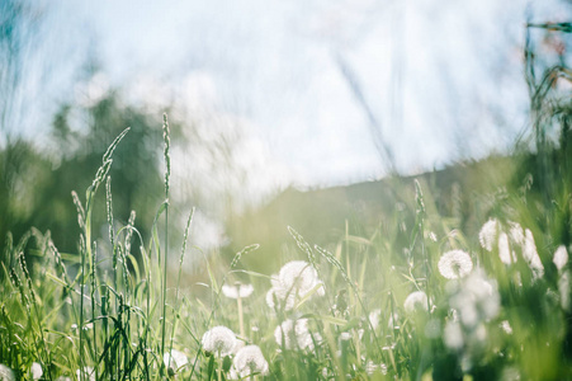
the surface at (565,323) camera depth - 25.2 inches.
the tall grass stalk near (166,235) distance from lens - 30.4 inches.
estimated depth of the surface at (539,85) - 28.4 inches.
